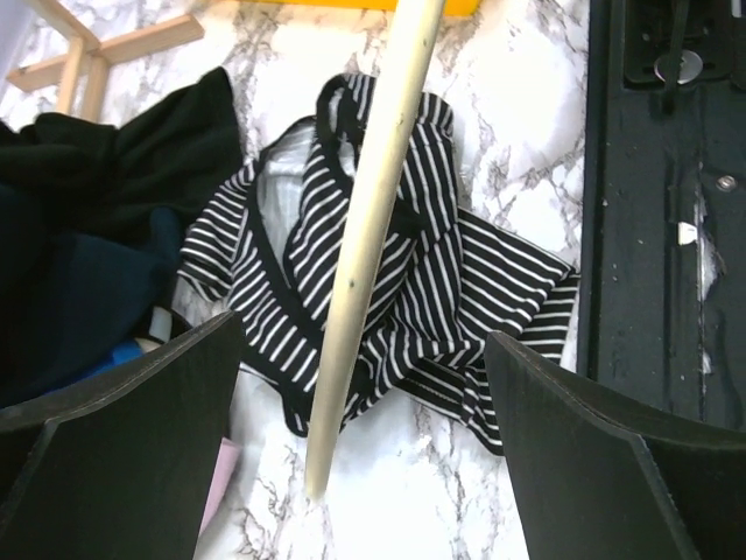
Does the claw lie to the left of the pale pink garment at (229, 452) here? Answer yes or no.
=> No.
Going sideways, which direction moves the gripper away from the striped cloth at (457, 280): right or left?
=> Left.
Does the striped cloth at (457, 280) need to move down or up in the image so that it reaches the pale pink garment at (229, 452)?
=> Down.
